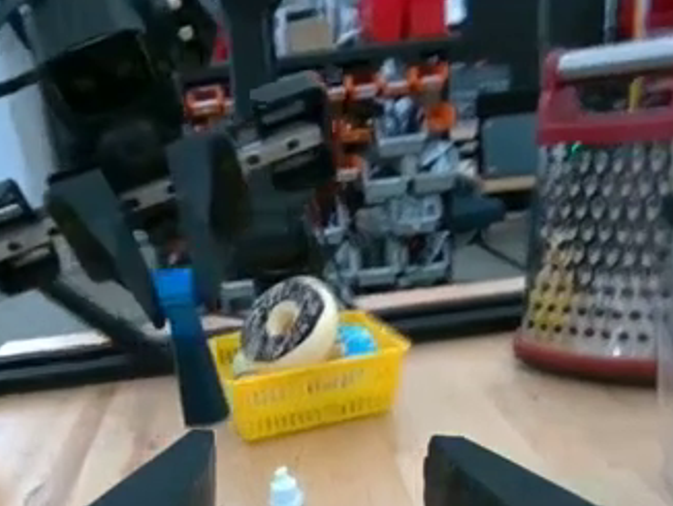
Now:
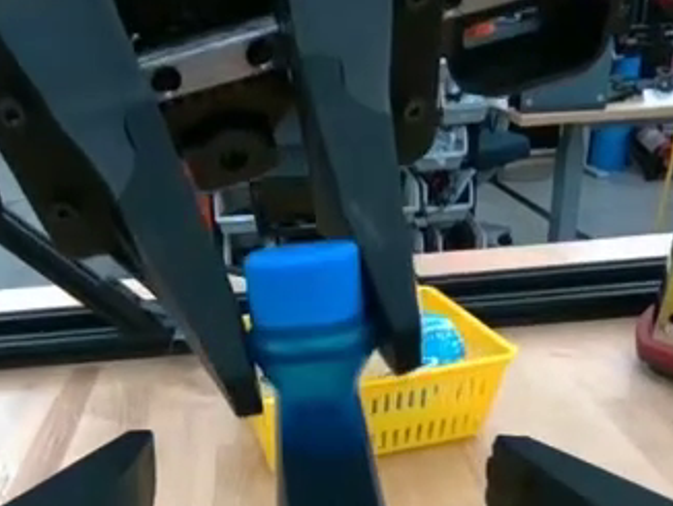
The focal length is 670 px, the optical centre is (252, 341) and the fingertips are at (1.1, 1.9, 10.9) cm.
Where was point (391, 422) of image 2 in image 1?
[323, 400]
